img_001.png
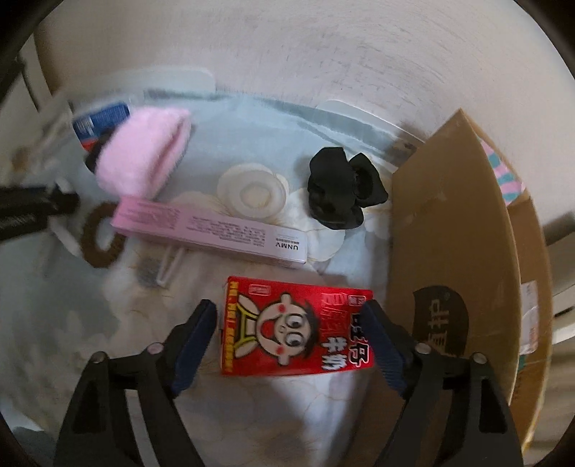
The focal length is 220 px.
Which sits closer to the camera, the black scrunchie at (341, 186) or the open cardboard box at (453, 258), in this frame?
It looks like the open cardboard box is nearer.
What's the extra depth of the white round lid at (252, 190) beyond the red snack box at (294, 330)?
About 6.0 cm.
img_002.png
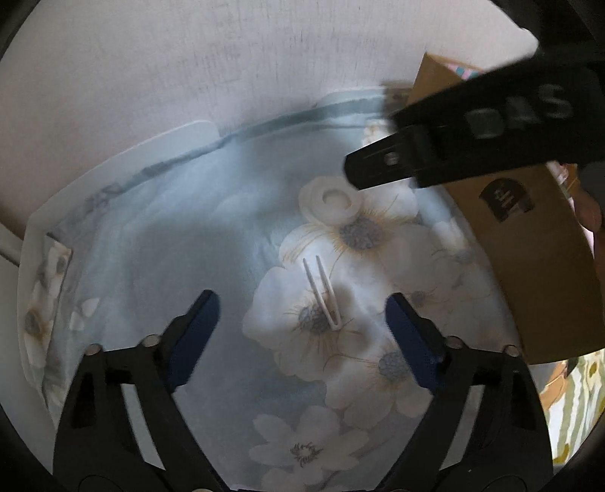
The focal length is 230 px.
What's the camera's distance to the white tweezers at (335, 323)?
The camera is 15.1 cm from the white tweezers at (335, 323).
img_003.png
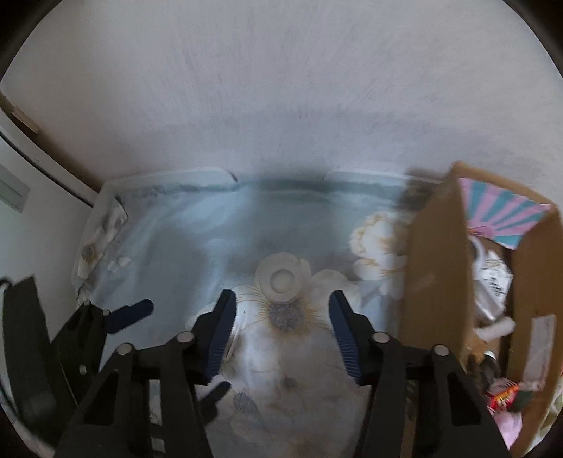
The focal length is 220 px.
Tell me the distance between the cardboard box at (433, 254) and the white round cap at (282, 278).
Just about 14.4 cm.
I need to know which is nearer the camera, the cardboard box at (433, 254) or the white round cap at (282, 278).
The cardboard box is the nearer one.
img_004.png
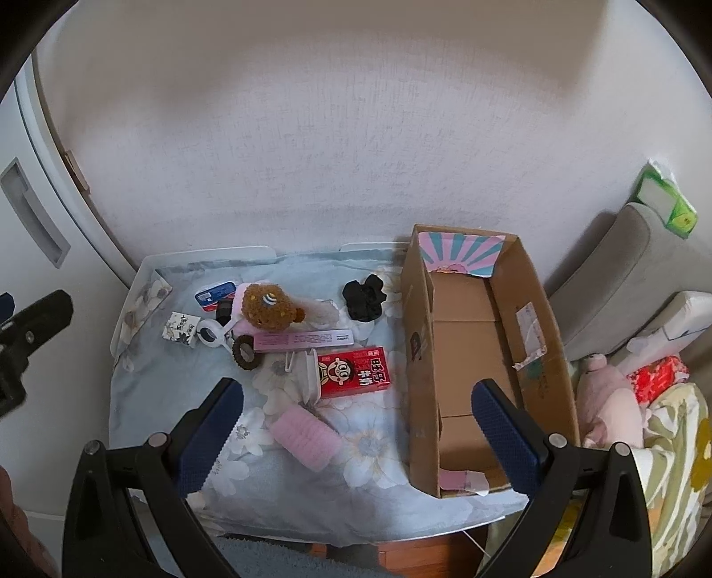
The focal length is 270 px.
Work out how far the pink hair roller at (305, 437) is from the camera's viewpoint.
I'd say 29.9 cm.
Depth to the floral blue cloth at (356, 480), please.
Around 27.6 cm.
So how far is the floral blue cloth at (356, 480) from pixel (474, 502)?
I get 15.7 cm.
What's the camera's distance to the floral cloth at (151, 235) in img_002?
Maybe 18.0 cm.
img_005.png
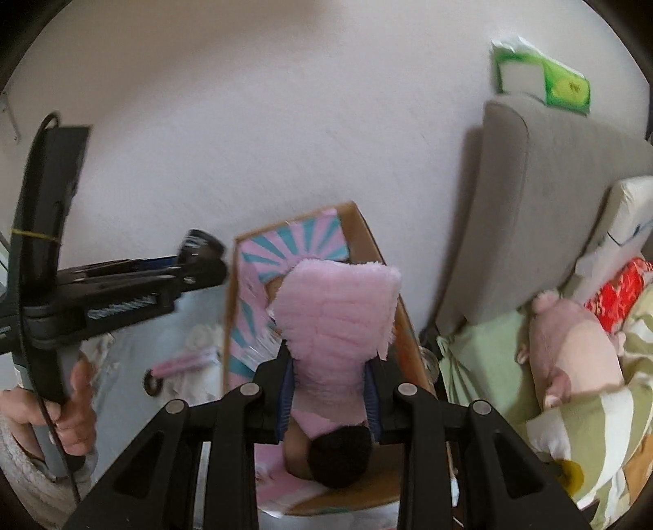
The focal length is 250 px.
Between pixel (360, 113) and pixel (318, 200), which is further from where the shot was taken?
The more distant is pixel (318, 200).
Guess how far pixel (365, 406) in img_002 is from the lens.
Maybe 12.4 cm.
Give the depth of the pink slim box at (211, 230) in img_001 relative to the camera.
Its depth is about 13.6 cm.
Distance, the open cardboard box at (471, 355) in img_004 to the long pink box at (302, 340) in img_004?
approx 23.5 cm
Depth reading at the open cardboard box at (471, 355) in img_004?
About 35.7 cm from the camera.
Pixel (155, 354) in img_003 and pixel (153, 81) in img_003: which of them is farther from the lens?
It's pixel (153, 81) in img_003.
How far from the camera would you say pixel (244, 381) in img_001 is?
It's 12.3 cm away.
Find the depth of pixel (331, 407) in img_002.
Maybe 12.4 cm.
